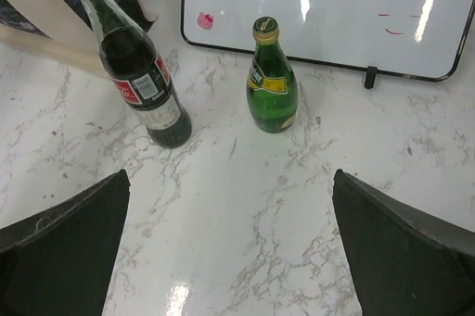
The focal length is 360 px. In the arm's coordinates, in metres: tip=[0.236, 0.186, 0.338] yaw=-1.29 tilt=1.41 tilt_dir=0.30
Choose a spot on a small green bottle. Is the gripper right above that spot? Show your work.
Small green bottle: pixel (271, 89)
Where the gripper would land: (277, 291)
Error right in the picture ≈ 0.015 m
Error up in the picture ≈ 0.210 m
Picture right, in the arm's axes = (cos(yaw), sin(yaw)) = (cos(-1.29), sin(-1.29)) = (0.277, -0.961)
Picture up, in the arm's axes = (-sin(yaw), cos(yaw)) = (0.961, 0.277)
Move = error right × picture right + error up × picture up = 0.015 × (0.277, -0.961) + 0.210 × (0.961, 0.277) = (0.206, 0.044) m
Goal = tip + move = (0.236, 0.186) + (0.206, 0.044) = (0.442, 0.230) m
Distance to move = √(0.206² + 0.044²) = 0.211 m
Lined up (within 0.02 m)? 0.211 ≥ 0.02, so no
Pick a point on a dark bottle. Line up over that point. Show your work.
Dark bottle: pixel (131, 60)
Where the gripper would land: (277, 291)
Error right in the picture ≈ -0.126 m
Error up in the picture ≈ 0.202 m
Picture right, in the arm's axes = (cos(yaw), sin(yaw)) = (cos(-1.29), sin(-1.29)) = (0.277, -0.961)
Picture up, in the arm's axes = (-sin(yaw), cos(yaw)) = (0.961, 0.277)
Move = error right × picture right + error up × picture up = -0.126 × (0.277, -0.961) + 0.202 × (0.961, 0.277) = (0.159, 0.177) m
Goal = tip + move = (0.236, 0.186) + (0.159, 0.177) = (0.395, 0.363) m
Distance to move = √(0.159² + 0.177²) = 0.238 m
Lined up before the move (within 0.02 m)? 0.238 ≥ 0.02, so no
